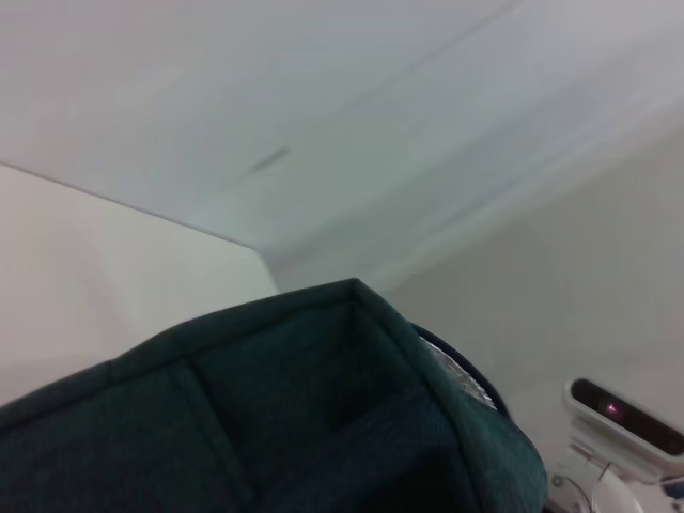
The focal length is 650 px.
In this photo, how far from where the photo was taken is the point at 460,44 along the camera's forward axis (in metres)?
0.610

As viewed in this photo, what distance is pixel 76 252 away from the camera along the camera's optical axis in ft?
1.633

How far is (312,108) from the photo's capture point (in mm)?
596

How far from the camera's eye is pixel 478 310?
1522mm

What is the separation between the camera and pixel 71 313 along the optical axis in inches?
17.72

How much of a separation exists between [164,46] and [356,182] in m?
0.416

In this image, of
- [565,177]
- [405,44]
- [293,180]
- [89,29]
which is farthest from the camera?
[565,177]

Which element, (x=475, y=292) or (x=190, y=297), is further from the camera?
(x=475, y=292)

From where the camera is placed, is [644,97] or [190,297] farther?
[644,97]

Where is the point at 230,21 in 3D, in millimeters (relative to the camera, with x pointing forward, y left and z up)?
(438, 70, 159)

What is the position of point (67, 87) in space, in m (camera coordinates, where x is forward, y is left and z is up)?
(0.428, 0.174, 0.112)

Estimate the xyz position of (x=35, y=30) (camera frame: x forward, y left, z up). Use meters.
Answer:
(0.372, 0.169, 0.130)

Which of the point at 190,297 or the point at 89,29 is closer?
the point at 89,29

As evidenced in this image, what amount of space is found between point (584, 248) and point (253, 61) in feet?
3.787

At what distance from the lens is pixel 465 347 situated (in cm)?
152.8

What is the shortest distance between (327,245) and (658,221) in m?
0.813

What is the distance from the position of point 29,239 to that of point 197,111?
0.159 m

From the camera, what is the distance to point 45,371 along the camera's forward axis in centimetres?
39.4

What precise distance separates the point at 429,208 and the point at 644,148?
0.625 m

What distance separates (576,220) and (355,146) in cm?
90.2

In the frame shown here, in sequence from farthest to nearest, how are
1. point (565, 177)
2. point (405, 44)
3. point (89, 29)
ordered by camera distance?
1. point (565, 177)
2. point (405, 44)
3. point (89, 29)

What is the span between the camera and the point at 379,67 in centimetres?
58.2

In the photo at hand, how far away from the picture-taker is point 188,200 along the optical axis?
65.9 centimetres
